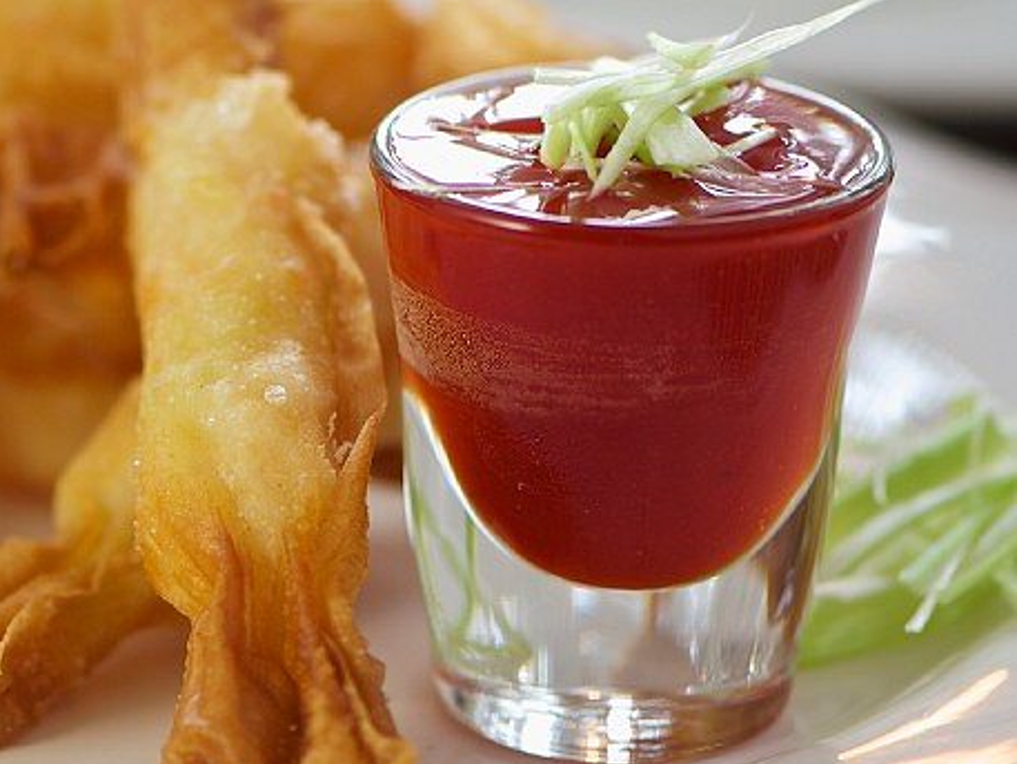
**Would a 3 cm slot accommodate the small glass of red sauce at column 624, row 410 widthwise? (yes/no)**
no

